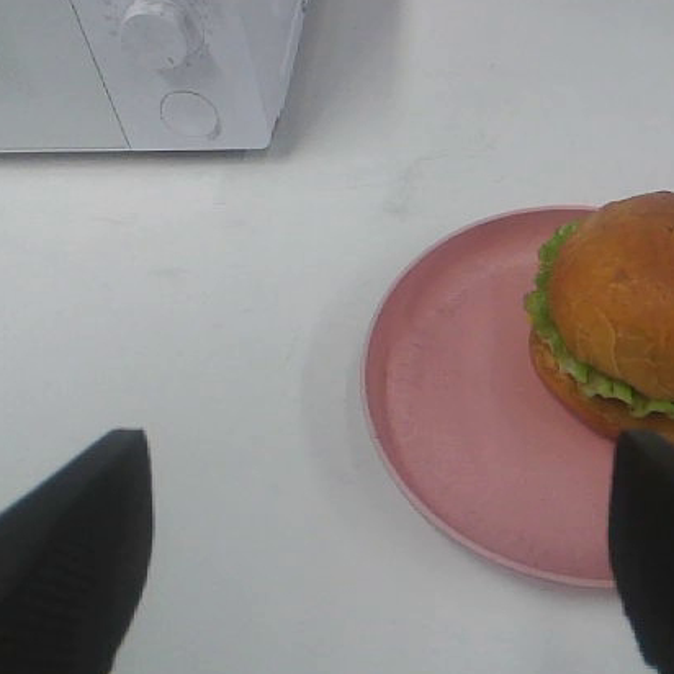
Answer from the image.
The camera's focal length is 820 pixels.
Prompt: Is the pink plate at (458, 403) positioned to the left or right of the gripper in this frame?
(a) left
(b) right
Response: (b) right

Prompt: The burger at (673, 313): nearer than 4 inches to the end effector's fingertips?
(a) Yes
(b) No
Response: (b) No

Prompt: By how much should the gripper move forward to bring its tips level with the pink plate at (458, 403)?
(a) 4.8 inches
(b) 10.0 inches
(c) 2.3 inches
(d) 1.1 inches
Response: (b) 10.0 inches

